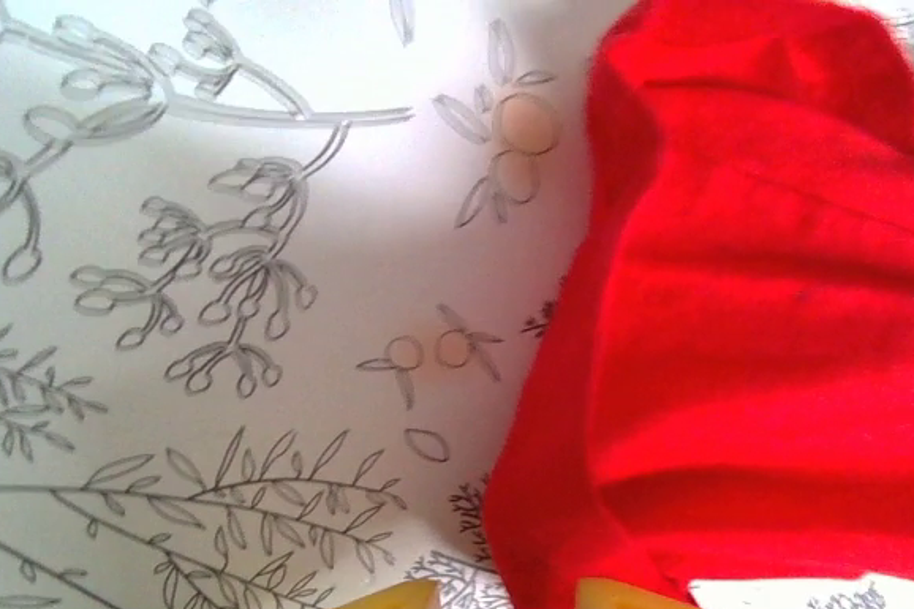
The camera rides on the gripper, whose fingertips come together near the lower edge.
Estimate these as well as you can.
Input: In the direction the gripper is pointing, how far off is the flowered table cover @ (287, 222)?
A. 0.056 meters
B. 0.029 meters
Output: B.
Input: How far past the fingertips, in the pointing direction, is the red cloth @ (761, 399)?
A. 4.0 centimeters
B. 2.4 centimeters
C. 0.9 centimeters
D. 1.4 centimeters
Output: A.
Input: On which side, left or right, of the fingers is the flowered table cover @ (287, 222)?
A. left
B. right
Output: A.
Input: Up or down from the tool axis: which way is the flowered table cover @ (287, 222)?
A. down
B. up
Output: B.
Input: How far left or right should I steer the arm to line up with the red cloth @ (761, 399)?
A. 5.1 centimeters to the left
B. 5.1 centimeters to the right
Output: B.
